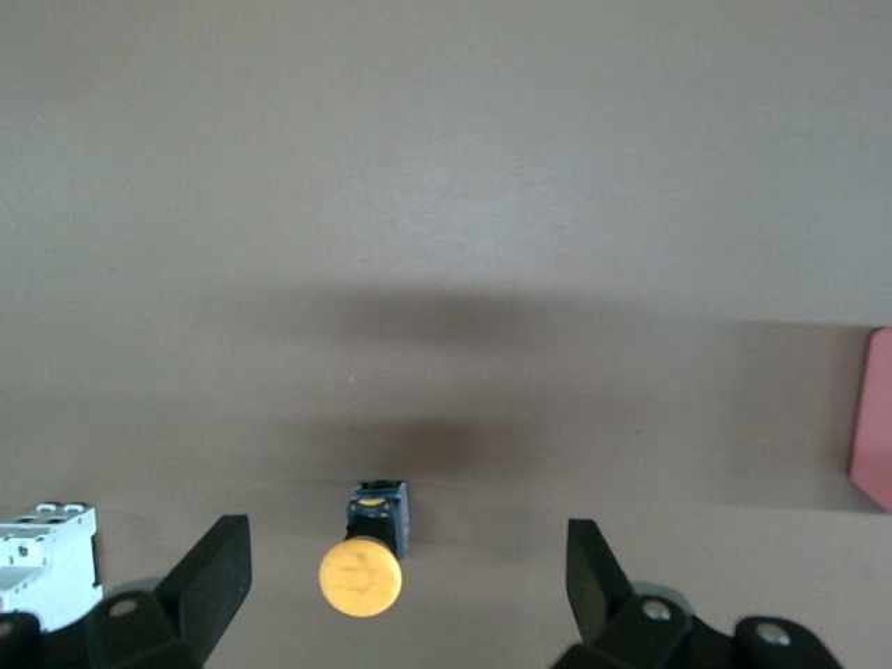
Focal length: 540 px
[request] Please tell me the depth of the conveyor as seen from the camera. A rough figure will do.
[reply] The camera can't see the conveyor from here.
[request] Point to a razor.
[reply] I can't find the razor in this picture.
